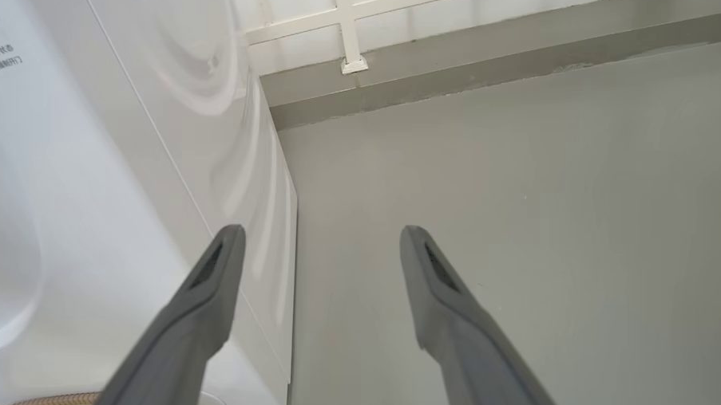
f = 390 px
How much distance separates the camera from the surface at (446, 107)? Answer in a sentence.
From where the picture was taken, the surface at (446, 107) is about 1.066 meters away.
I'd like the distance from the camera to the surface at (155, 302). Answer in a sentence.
The surface at (155, 302) appears at a camera distance of 0.310 meters.
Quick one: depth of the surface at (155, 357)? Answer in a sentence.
The surface at (155, 357) sits 0.065 meters from the camera.
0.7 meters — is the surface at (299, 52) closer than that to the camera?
nope
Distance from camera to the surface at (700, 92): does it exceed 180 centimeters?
nope
